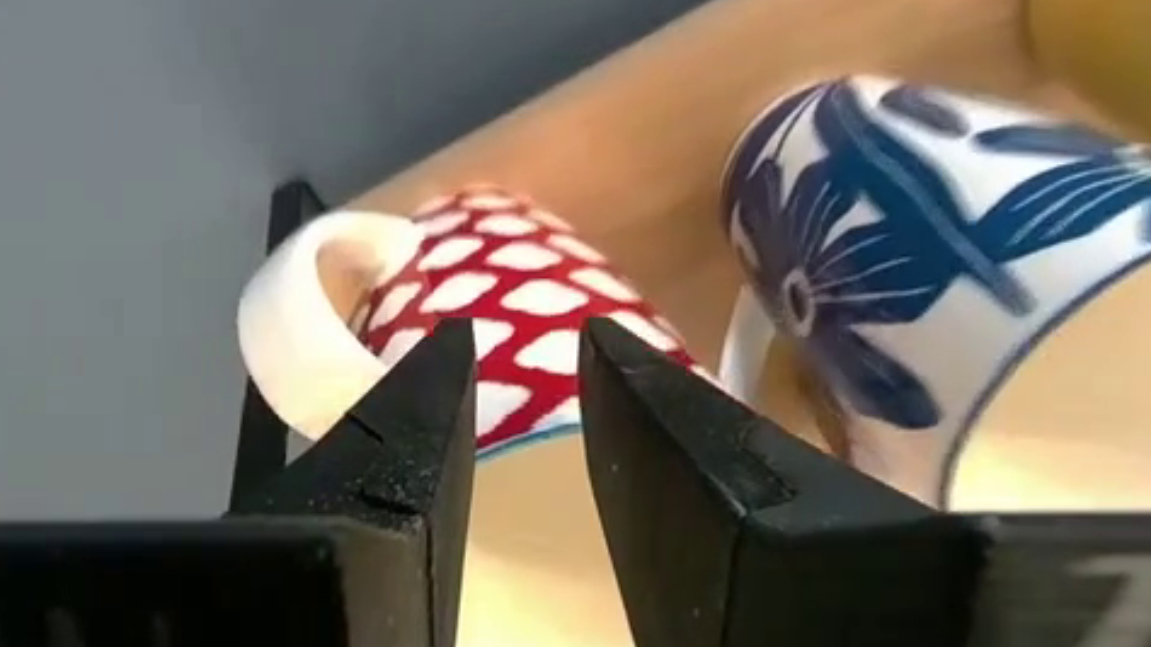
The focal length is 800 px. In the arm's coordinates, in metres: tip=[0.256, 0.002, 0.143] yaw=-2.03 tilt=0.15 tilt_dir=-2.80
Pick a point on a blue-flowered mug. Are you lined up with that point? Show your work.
Blue-flowered mug: at (909, 255)
Spot straight below the gripper: (447, 69)
Gap right in the image ≈ 0.080 m
Gap up in the image ≈ -0.007 m
Image right, in the arm's axes = (cos(yaw), sin(yaw)) = (cos(-2.03), sin(-2.03)) = (-0.443, -0.896)
Image up, in the arm's axes = (-sin(yaw), cos(yaw)) = (0.896, -0.443)
Move = gap right × image right + gap up × image up = 0.080 × (-0.443, -0.896) + (-0.007) × (0.896, -0.443) = (-0.042, -0.069) m
Target = tip + move = (0.256, 0.002) + (-0.042, -0.069) = (0.214, -0.067) m
Distance to move = √((-0.042)² + (-0.069)²) = 0.081 m
Lined up (within 0.02 m)? 0.081 ≥ 0.02, so no
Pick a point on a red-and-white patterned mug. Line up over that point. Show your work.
Red-and-white patterned mug: at (510, 306)
Spot straight below the gripper: (447, 69)
Gap right in the image ≈ 0.003 m
Gap up in the image ≈ -0.017 m
Image right, in the arm's axes = (cos(yaw), sin(yaw)) = (cos(-2.03), sin(-2.03)) = (-0.443, -0.896)
Image up, in the arm's axes = (-sin(yaw), cos(yaw)) = (0.896, -0.443)
Move = gap right × image right + gap up × image up = 0.003 × (-0.443, -0.896) + (-0.017) × (0.896, -0.443) = (-0.017, 0.005) m
Target = tip + move = (0.256, 0.002) + (-0.017, 0.005) = (0.239, 0.007) m
Distance to move = √((-0.017)² + 0.005²) = 0.018 m
Lined up to begin with (within 0.02 m)? 0.018 < 0.02, so yes
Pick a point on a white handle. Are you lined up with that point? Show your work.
White handle: at (291, 313)
Spot straight below the gripper: (447, 69)
Gap right in the image ≈ -0.039 m
Gap up in the image ≈ -0.012 m
Image right, in the arm's axes = (cos(yaw), sin(yaw)) = (cos(-2.03), sin(-2.03)) = (-0.443, -0.896)
Image up, in the arm's axes = (-sin(yaw), cos(yaw)) = (0.896, -0.443)
Move = gap right × image right + gap up × image up = -0.039 × (-0.443, -0.896) + (-0.012) × (0.896, -0.443) = (0.007, 0.040) m
Target = tip + move = (0.256, 0.002) + (0.007, 0.040) = (0.263, 0.042) m
Distance to move = √(0.007² + 0.040²) = 0.041 m
Lined up (within 0.02 m)? 0.041 ≥ 0.02, so no
